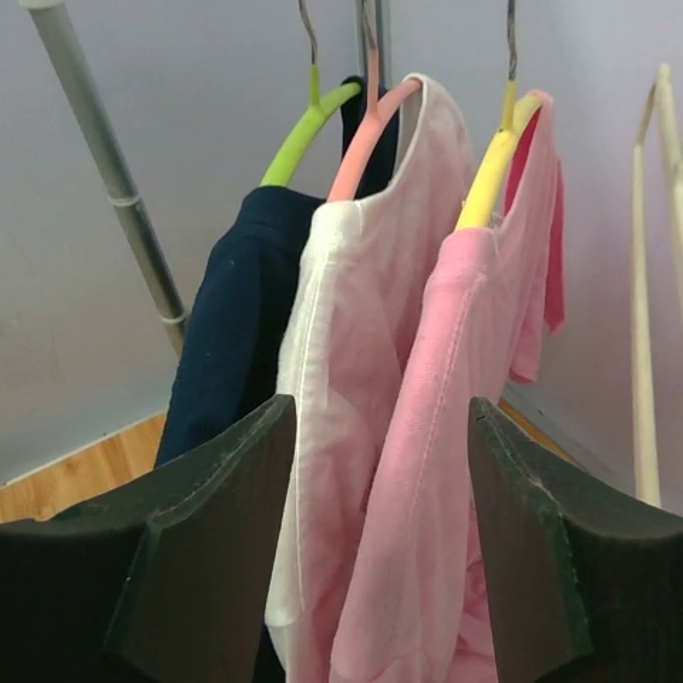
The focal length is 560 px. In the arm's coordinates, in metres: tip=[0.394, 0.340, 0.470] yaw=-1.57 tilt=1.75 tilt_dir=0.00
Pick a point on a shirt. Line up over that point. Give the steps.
Shirt: at (369, 259)
Going straight down, the gripper lands at: (384, 496)
Error right in the picture: about -0.009 m
Error up in the picture: about 0.114 m
Picture right, in the arm's axes = (cos(yaw), sin(yaw)) = (cos(-1.57), sin(-1.57)) = (0.001, -1.000)
Picture up, in the arm's axes = (-sin(yaw), cos(yaw)) = (1.000, 0.001)
Move = error right * picture right + error up * picture up = -0.009 * (0.001, -1.000) + 0.114 * (1.000, 0.001) = (0.114, 0.009) m
Target = tip + move = (0.394, 0.340) + (0.114, 0.009) = (0.508, 0.349) m
Length of the move = sqrt(0.114^2 + 0.009^2) = 0.114 m
Lined up before the move (within 0.02 m)? 0.114 >= 0.02, so no
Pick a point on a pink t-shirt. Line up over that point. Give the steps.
Pink t-shirt: at (416, 622)
Going straight down, the gripper lands at: (384, 496)
Error right in the picture: about 0.010 m
Error up in the picture: about -0.022 m
Picture right, in the arm's axes = (cos(yaw), sin(yaw)) = (cos(-1.57), sin(-1.57)) = (0.001, -1.000)
Picture up, in the arm's axes = (-sin(yaw), cos(yaw)) = (1.000, 0.001)
Move = error right * picture right + error up * picture up = 0.010 * (0.001, -1.000) + (-0.022) * (1.000, 0.001) = (-0.022, -0.010) m
Target = tip + move = (0.394, 0.340) + (-0.022, -0.010) = (0.372, 0.330) m
Length of the move = sqrt((-0.022)^2 + (-0.010)^2) = 0.024 m
Lined up before the move (within 0.02 m)? 0.024 >= 0.02, so no
